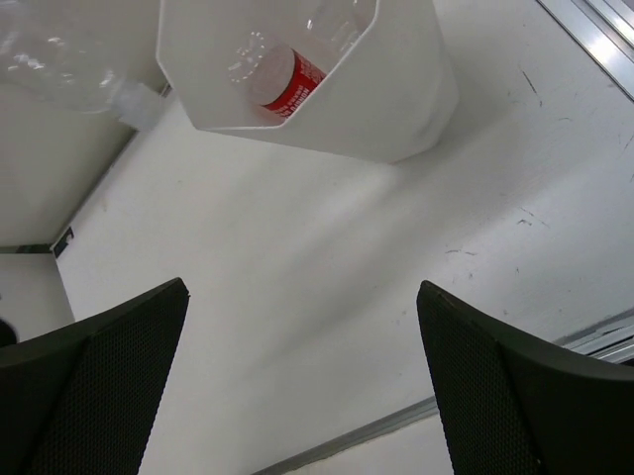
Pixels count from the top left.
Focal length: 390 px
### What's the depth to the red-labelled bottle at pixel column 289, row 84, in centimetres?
It's 36.3 cm away.

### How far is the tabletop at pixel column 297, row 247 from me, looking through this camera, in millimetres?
Around 602 mm.

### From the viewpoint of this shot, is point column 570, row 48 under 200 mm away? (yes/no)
no

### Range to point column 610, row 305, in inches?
15.5 in, roughly.

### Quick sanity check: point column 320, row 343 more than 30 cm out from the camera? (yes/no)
yes

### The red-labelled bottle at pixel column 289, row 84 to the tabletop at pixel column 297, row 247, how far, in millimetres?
That's roughly 286 mm.

